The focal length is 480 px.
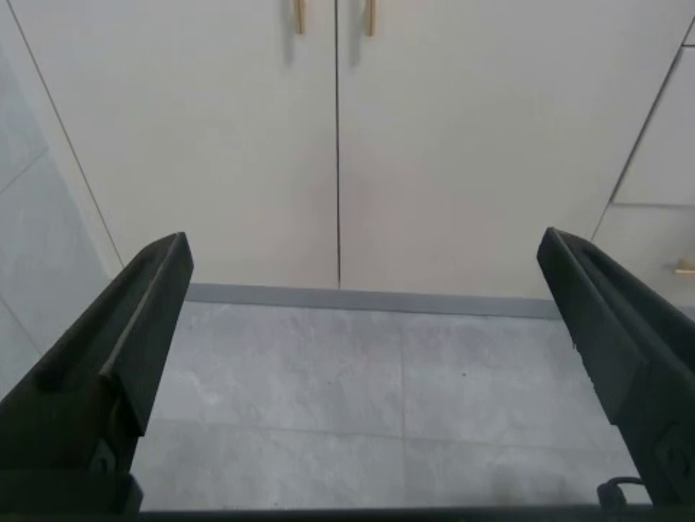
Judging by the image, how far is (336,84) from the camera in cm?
63.9

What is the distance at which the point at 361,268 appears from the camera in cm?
88.5

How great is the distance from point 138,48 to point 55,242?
347mm

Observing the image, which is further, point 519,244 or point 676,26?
point 519,244

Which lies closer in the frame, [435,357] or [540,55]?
[540,55]

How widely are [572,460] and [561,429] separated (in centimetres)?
5.4

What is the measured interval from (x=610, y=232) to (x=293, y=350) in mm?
621

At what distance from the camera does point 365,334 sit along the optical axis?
3.244 feet

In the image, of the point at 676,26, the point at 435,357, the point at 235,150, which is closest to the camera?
the point at 676,26

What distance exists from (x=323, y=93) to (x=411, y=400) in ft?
1.85

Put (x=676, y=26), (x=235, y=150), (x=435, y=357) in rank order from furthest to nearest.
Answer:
(x=435, y=357)
(x=235, y=150)
(x=676, y=26)

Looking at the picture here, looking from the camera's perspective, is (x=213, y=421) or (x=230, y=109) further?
(x=213, y=421)

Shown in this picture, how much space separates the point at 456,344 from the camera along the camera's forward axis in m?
0.97

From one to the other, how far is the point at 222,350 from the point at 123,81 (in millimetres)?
537

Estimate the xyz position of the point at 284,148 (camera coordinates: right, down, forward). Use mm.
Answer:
(-95, -170, 711)

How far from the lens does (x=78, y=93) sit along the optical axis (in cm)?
65.7

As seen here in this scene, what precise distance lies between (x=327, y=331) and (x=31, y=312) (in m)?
0.54

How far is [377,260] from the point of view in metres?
0.87

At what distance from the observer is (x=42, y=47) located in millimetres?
614

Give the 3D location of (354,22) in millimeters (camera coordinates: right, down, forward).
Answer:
(8, -294, 581)

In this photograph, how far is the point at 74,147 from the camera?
71.8 cm

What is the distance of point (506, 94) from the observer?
0.64 metres

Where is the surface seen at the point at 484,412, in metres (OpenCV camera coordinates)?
(0.251, 0.277, 0.863)
